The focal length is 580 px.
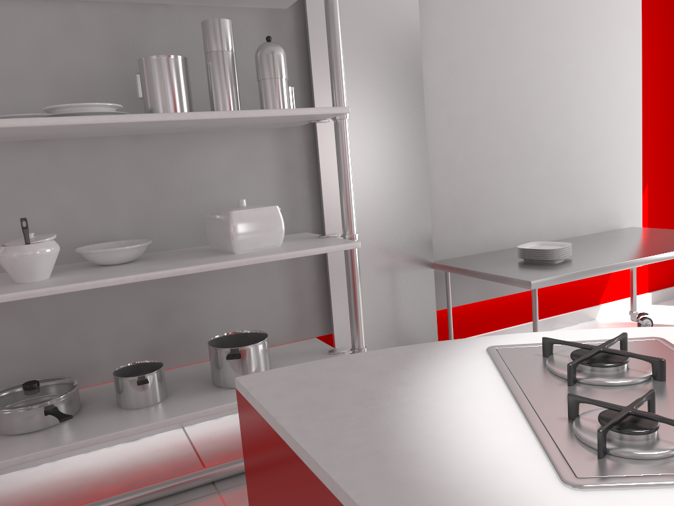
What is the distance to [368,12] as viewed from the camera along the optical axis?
8.95 ft

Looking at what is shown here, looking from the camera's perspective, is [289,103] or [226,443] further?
[226,443]

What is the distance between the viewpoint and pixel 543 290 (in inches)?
153

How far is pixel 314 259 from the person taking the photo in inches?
111

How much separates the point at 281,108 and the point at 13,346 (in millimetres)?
1397

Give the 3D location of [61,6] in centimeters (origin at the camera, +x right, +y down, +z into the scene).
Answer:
(-106, -94, 224)

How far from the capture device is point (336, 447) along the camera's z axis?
2.36ft

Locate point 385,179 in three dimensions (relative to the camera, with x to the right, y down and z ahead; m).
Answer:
(0.24, -0.36, 2.86)

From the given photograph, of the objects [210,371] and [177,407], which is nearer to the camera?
[177,407]

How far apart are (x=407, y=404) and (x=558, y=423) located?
0.20 metres

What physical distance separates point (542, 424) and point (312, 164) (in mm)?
2162

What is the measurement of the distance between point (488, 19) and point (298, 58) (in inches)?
44.6

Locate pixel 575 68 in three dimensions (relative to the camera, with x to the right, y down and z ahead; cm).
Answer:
(140, -108, 342)

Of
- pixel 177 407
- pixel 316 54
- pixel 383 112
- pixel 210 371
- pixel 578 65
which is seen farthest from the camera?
pixel 578 65

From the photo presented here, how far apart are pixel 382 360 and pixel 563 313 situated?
3.33 metres

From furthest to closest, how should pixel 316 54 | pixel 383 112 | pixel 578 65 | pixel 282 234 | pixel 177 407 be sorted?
pixel 578 65 > pixel 383 112 > pixel 316 54 > pixel 282 234 > pixel 177 407

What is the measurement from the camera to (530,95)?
329cm

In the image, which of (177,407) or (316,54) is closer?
(177,407)

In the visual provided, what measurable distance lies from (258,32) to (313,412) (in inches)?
84.6

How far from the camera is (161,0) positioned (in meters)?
2.30

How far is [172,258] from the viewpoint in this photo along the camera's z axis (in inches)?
86.9

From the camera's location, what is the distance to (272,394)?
91 cm

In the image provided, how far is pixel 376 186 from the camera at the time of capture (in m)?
2.84
